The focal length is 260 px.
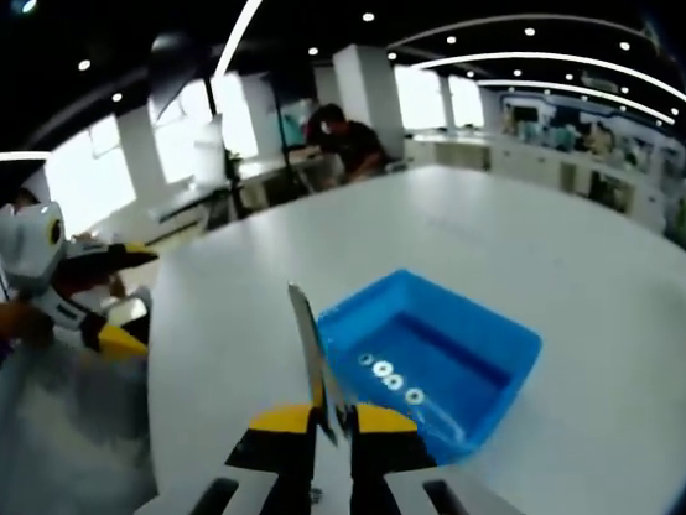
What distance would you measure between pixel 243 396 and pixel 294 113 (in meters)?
1.86

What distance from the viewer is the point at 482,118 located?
499.0 centimetres

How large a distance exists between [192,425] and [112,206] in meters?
4.51

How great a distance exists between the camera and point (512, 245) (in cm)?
40.2

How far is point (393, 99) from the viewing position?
3.41 metres

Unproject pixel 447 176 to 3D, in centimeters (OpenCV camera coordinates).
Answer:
(39.6, -31.0, 91.0)

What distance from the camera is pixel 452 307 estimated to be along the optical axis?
0.24 m

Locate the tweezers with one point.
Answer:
[307, 349]

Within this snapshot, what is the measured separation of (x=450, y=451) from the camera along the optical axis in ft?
0.41

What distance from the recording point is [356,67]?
2907 millimetres

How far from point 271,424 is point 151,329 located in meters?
0.39

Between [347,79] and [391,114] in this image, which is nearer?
[347,79]

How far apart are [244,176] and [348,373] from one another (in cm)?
213.9

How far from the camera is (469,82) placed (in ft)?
14.92

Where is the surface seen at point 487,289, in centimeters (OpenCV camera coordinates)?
(19.3, 3.9, 31.3)

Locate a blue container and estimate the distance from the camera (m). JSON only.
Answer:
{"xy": [477, 332], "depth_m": 0.216}

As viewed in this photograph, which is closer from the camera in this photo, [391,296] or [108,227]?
[391,296]

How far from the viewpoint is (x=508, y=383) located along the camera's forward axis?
0.18 meters

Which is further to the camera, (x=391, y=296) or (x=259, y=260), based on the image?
(x=259, y=260)
